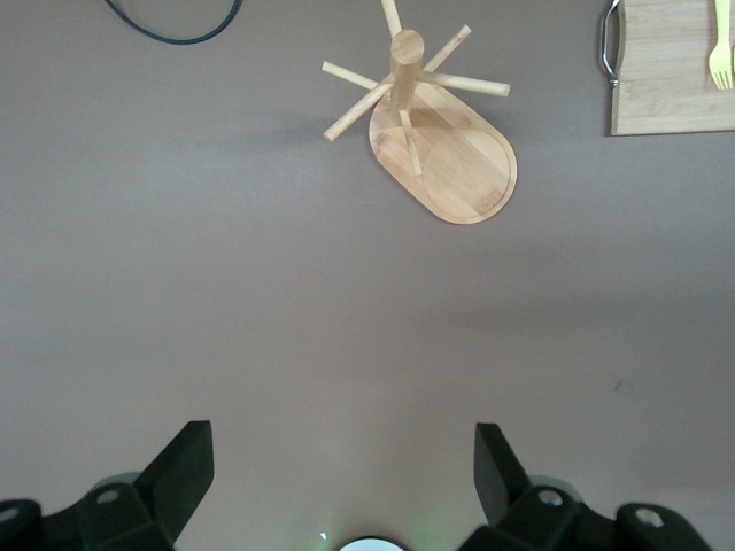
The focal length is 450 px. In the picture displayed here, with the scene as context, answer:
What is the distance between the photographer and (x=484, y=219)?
61.3 cm

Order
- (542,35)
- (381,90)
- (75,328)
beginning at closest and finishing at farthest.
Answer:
(381,90), (542,35), (75,328)

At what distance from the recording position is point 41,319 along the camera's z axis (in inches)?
26.43

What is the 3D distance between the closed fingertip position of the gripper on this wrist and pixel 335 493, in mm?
610

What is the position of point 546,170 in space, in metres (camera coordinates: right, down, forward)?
(0.240, -0.151, 0.608)

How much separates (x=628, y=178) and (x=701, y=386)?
0.329m

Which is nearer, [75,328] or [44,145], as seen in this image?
[44,145]

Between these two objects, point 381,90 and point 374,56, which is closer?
point 381,90

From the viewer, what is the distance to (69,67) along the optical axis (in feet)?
1.989

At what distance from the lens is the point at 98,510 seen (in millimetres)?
101

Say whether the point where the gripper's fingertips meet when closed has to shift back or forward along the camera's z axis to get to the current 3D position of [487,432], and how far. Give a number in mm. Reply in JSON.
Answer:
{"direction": "back", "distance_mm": 24}

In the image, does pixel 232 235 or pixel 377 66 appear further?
pixel 232 235

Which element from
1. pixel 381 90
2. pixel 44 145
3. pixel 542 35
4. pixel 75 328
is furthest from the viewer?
pixel 75 328

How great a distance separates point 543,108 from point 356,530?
0.697 m

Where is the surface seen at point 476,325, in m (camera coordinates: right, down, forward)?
(0.153, 0.066, 0.649)

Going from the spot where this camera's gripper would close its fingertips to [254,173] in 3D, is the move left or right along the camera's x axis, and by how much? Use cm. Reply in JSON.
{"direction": "left", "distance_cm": 15.3}

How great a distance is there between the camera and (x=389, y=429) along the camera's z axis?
0.684 meters

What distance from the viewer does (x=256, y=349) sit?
66.8 centimetres

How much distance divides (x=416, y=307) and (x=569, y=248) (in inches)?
9.06

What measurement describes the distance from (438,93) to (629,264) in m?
0.359

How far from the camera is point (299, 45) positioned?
0.591 metres

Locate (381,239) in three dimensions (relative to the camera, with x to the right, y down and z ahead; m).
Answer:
(0.015, -0.058, 0.633)

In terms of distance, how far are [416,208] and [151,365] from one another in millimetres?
466

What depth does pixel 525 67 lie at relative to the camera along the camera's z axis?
1.921 feet

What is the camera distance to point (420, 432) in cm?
68.2

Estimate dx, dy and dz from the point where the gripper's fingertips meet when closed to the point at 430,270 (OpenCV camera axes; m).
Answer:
(0.095, -0.077, 0.474)

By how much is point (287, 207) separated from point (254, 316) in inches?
6.64
